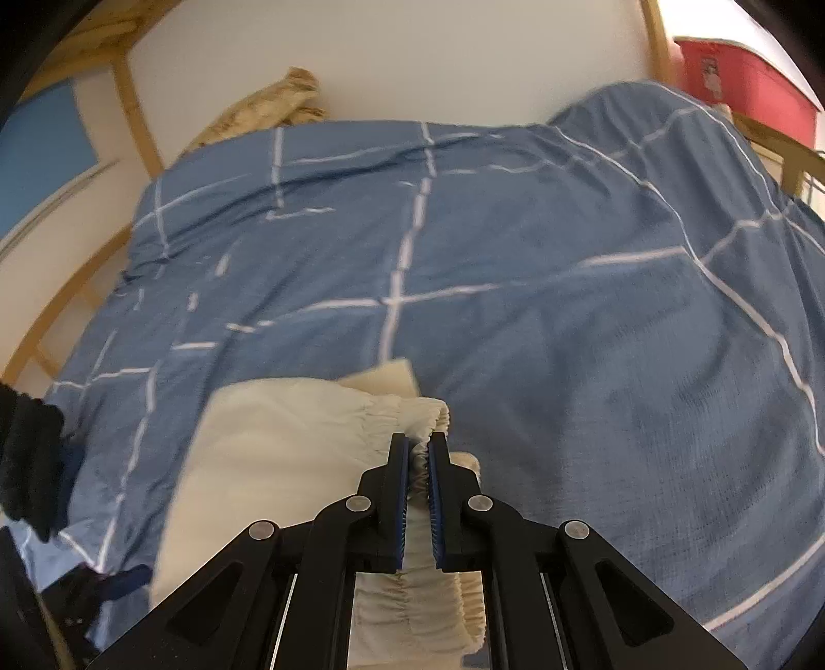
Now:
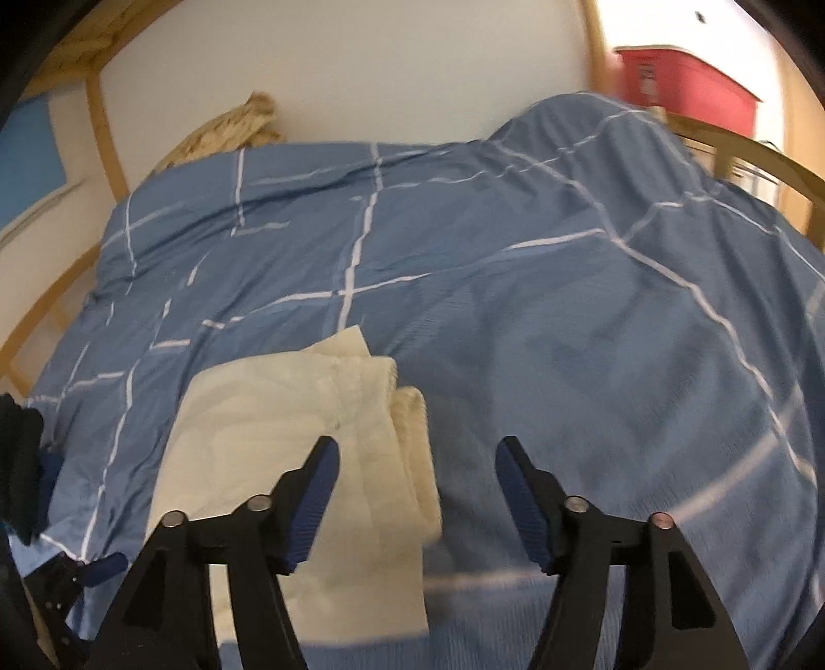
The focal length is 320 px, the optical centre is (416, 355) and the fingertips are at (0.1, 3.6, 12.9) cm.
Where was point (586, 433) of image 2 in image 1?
[655, 524]
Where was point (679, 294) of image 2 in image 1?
[766, 346]
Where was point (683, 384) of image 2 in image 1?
[761, 468]
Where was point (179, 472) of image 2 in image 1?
[196, 499]
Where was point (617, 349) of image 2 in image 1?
[702, 414]
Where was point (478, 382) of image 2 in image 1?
[547, 446]
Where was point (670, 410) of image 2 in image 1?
[743, 499]
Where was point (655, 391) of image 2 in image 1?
[733, 474]
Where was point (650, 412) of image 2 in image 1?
[724, 499]
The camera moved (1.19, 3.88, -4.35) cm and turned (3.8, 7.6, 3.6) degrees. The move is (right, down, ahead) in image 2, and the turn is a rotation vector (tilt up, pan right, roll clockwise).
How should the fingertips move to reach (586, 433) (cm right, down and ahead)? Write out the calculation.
In image 1: (655, 524)
Lens distortion: too large to triangulate
Depth by eye ≈ 16.1 cm
Right of the camera ≈ 9.7 cm
Down from the camera ≈ 4.5 cm
Offset = (right, down, depth) - fingertips = (9.7, 4.5, 16.1) - (0.1, 3.6, 12.9) = (9.6, 0.9, 3.2) cm
Between the fingers? no
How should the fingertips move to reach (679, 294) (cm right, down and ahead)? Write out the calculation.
In image 1: (766, 346)
Lens distortion: too large to triangulate
Depth by eye ≈ 19.7 cm
Right of the camera ≈ 22.2 cm
Down from the camera ≈ -5.2 cm
Offset = (right, down, depth) - fingertips = (22.2, -5.2, 19.7) - (0.1, 3.6, 12.9) = (22.1, -8.8, 6.8) cm
Between the fingers? no
